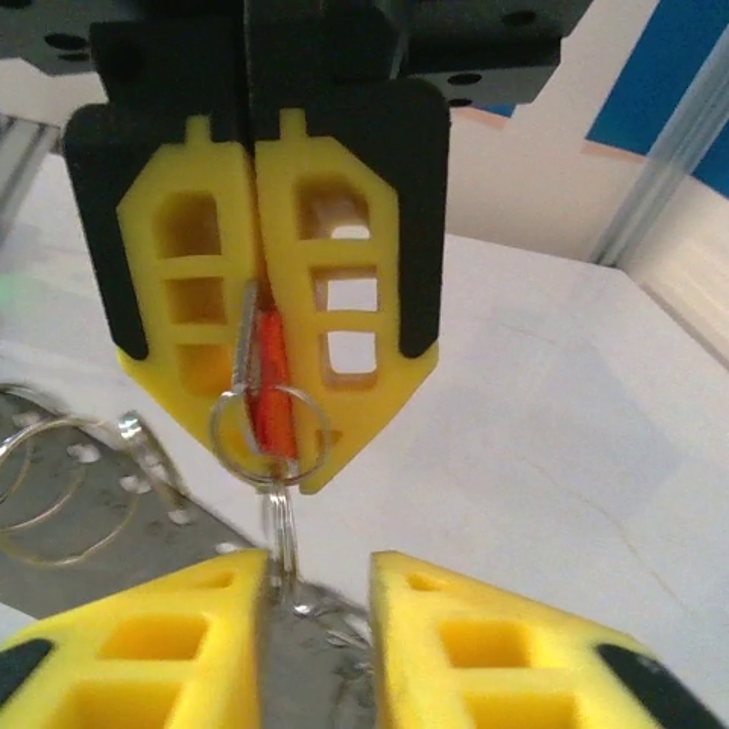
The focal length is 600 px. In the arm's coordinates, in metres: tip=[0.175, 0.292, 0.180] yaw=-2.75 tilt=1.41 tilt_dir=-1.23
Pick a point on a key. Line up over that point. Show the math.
Key: at (274, 378)
Spot straight below the gripper: below the image
Error right in the image ≈ -0.015 m
Error up in the image ≈ 0.016 m
Image right, in the arm's axes = (cos(yaw), sin(yaw)) = (cos(-2.75), sin(-2.75)) = (-0.924, -0.382)
Image up, in the arm's axes = (-sin(yaw), cos(yaw)) = (0.382, -0.924)
Move = error right × image right + error up × image up = -0.015 × (-0.924, -0.382) + 0.016 × (0.382, -0.924) = (0.020, -0.009) m
Goal = tip + move = (0.175, 0.292) + (0.020, -0.009) = (0.195, 0.283) m
Distance to move = √(0.020² + (-0.009)²) = 0.022 m
Lined up before the move (within 0.02 m)? 0.022 ≥ 0.02, so no
